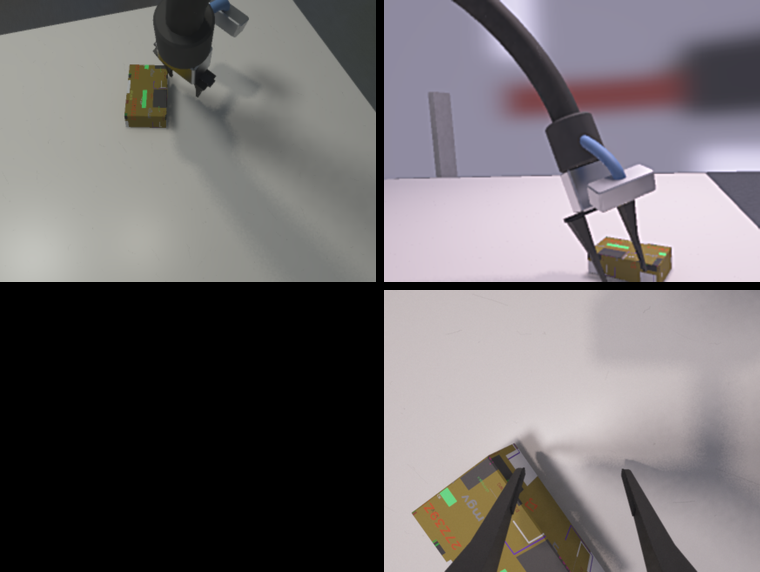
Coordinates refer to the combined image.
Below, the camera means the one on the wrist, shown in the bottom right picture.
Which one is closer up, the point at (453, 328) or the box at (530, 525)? The box at (530, 525), it seems.
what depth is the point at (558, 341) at Close to 13.3 centimeters.
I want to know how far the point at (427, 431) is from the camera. It's about 16.0 centimeters away.
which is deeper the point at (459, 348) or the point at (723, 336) The point at (459, 348) is the more distant one.
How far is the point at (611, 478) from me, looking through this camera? Somewhere near 13.9 centimeters.
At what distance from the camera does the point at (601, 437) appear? About 13.6 centimeters.
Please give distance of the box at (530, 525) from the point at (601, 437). ~6.0 centimeters
